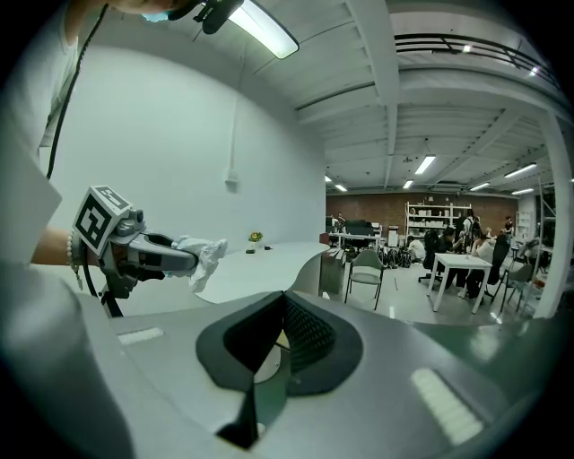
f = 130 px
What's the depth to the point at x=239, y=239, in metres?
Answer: Maybe 1.035 m.
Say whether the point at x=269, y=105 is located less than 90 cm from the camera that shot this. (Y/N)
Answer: N.
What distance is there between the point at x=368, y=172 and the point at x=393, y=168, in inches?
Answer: Roughly 33.2 in.
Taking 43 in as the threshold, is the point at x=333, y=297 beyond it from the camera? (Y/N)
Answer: Y.
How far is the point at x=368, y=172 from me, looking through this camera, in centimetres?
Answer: Estimated at 401.1 cm.
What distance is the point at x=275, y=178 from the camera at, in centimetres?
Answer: 135.4 cm.
